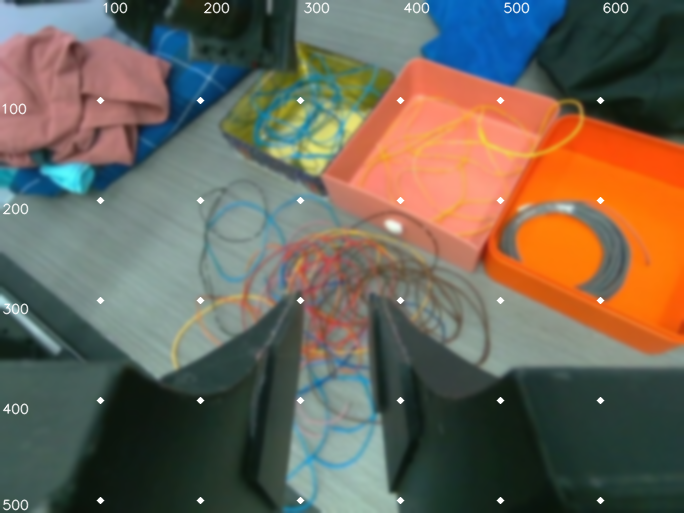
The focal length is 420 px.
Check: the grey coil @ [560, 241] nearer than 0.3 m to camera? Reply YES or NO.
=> NO
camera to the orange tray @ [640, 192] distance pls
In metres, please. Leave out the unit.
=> 0.44
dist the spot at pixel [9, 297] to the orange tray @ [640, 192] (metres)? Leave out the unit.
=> 0.78
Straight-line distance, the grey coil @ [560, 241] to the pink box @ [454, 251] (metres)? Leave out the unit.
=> 0.12
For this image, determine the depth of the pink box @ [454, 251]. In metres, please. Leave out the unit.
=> 0.42
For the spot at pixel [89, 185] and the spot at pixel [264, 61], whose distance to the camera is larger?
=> spot at pixel [89, 185]
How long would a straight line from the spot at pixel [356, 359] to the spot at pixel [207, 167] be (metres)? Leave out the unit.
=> 0.34
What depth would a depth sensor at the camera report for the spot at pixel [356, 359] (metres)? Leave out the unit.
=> 0.43
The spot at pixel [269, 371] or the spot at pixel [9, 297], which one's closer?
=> spot at pixel [269, 371]
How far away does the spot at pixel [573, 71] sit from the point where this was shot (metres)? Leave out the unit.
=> 0.45
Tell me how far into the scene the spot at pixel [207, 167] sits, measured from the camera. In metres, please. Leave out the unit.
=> 0.57
